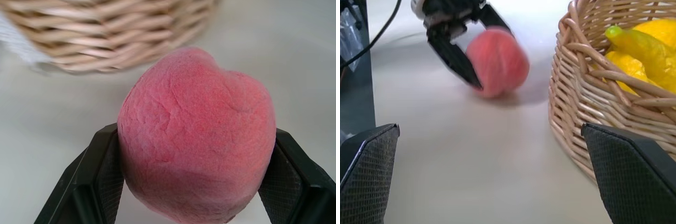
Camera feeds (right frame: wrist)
For a 3 centimetres opening, is the peach at (498, 62) narrow enough? Answer: No.
Tell me the distance from the viewpoint to the peach at (498, 62). Answer: Roughly 24.7 centimetres.
